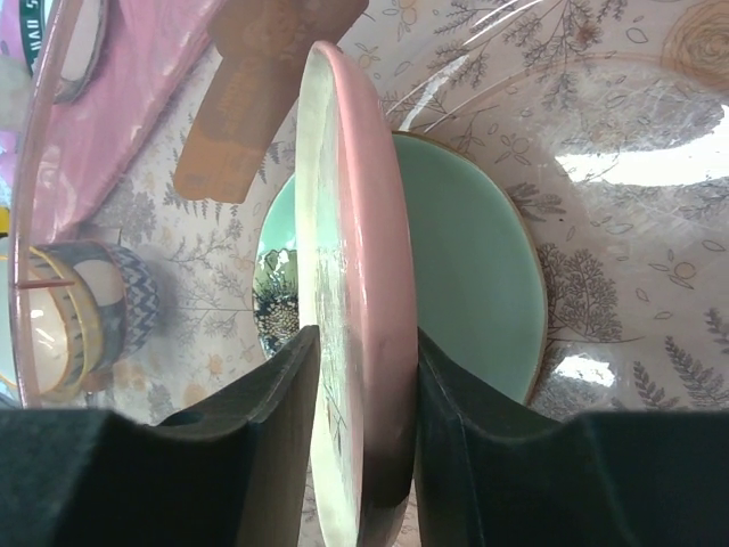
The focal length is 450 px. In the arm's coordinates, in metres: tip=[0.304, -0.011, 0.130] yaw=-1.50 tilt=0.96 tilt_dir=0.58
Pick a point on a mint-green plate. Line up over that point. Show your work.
Mint-green plate: pixel (482, 295)
Going straight down, the gripper lands at: (469, 305)
Offset right in the image ≈ 0.007 m
Offset up in the image ≈ 0.005 m
Image right, in the arm's axes = (cos(yaw), sin(yaw)) = (cos(-1.50), sin(-1.50)) = (0.071, -0.997)
Image up, in the arm's axes = (-sin(yaw), cos(yaw)) = (0.997, 0.071)
Move = offset right · image right + offset up · image up = 0.007 · (0.071, -0.997) + 0.005 · (0.997, 0.071) = (0.005, -0.007) m
New position = tip + move = (0.304, -0.011) + (0.005, -0.007) = (0.309, -0.018) m
Length of the move = √(0.005² + (-0.007)²) = 0.009 m
Lined up to begin with (within 0.02 m)? 0.009 < 0.02, so yes
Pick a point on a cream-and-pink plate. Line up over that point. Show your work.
Cream-and-pink plate: pixel (353, 236)
Going straight down, the gripper lands at: (469, 305)
Offset right in the image ≈ 0.020 m (as if seen from straight overhead; perspective puts the point's pixel left of the landing spot)
Offset up in the image ≈ 0.033 m
Image right, in the arm's axes = (cos(yaw), sin(yaw)) = (cos(-1.50), sin(-1.50)) = (0.071, -0.997)
Image up, in the arm's axes = (-sin(yaw), cos(yaw)) = (0.997, 0.071)
Move = offset right · image right + offset up · image up = 0.020 · (0.071, -0.997) + 0.033 · (0.997, 0.071) = (0.034, -0.018) m
New position = tip + move = (0.304, -0.011) + (0.034, -0.018) = (0.338, -0.029) m
Length of the move = √(0.034² + (-0.018)²) = 0.038 m
Lined up to begin with (within 0.02 m)? 0.038 ≥ 0.02, so no
